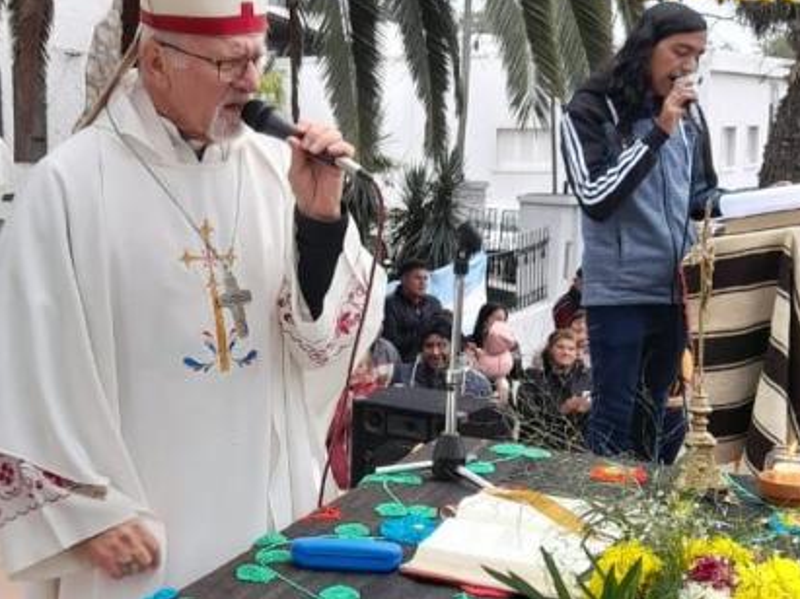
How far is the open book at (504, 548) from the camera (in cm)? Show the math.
Edges: (402, 569), (608, 540)
Actual size ≈ 30.0 cm
Apparent size = √((608 - 402)² + (569 - 540)²) = 208 px
Focal length ≈ 1230 px
Distance = focal length · actual size / apparent size = 1230 · 30.0 / 208 = 177.4 cm
